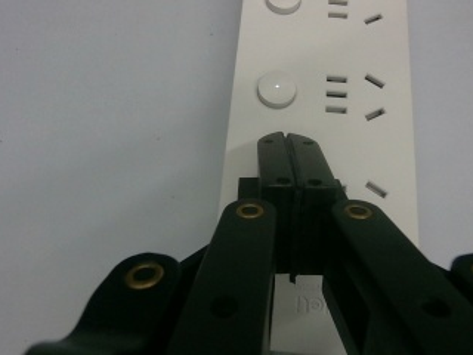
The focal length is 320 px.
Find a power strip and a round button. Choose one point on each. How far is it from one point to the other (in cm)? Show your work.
Power strip: pixel (322, 83), depth: about 12.4 cm
Round button: pixel (277, 88), depth: about 12.2 cm
Offset in the image plane: about 1.8 cm
Depth offset = 12.4 - 12.2 = 0.2 cm
Distance = sqrt(offset in the image plane^2 + depth offset^2) = sqrt(1.8^2 + 0.2^2) = 1.8 cm
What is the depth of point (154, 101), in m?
0.153
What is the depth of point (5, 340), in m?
0.124
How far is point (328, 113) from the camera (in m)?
0.121
